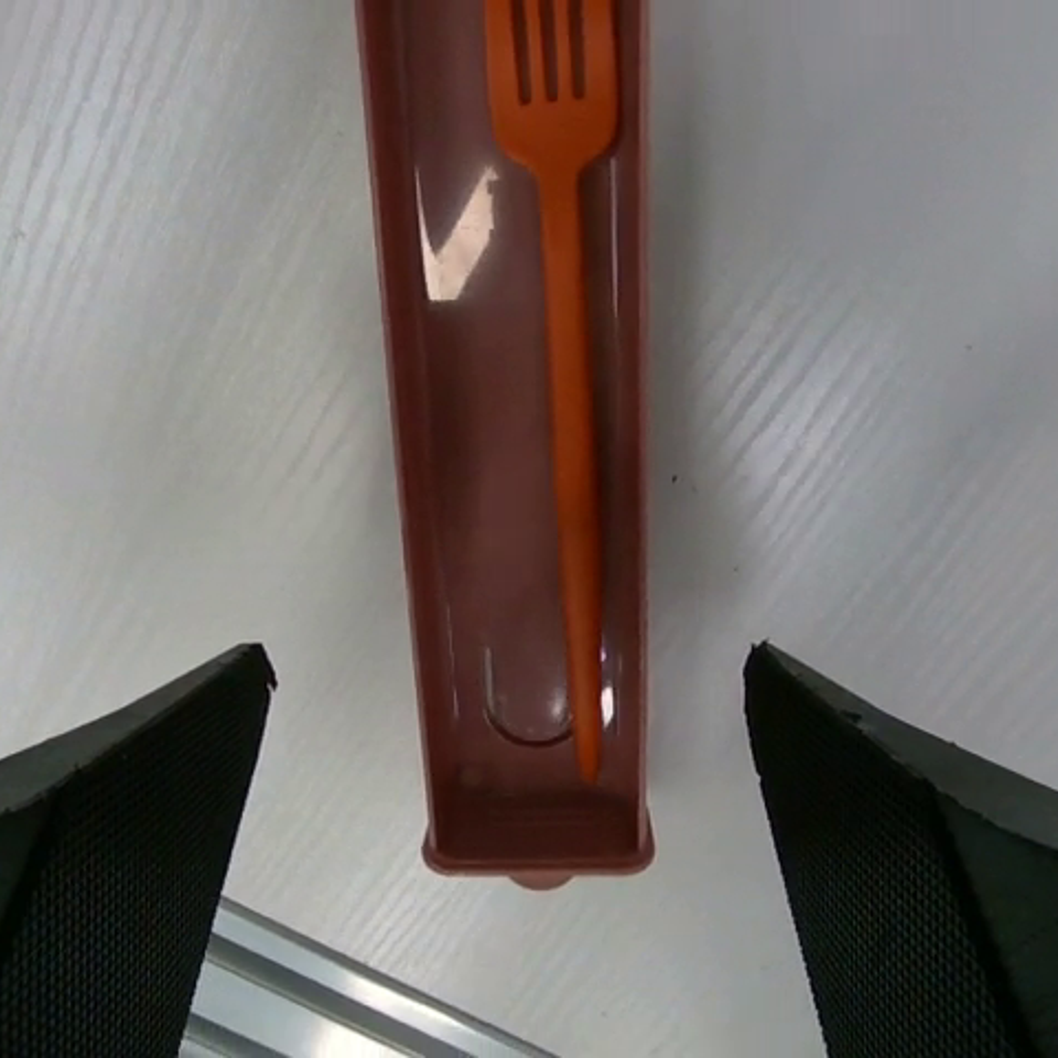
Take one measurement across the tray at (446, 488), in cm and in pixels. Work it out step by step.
Real size ≈ 14.5 cm
Edge pixels: (502, 154), (508, 874)
Size in pixels = √((508 - 502)² + (874 - 154)²) = 720 px
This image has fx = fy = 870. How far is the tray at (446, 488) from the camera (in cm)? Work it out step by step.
Distance from the camera = focal length · real size / size in pixels = 870 · 14.5 / 720 = 17.5 cm
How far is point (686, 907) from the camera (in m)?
0.22
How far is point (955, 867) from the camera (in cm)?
7.8
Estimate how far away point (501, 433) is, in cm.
17.5
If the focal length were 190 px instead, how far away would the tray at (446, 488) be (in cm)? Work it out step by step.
Distance from the camera = focal length · real size / size in pixels = 190 · 14.5 / 720 = 3.8 cm
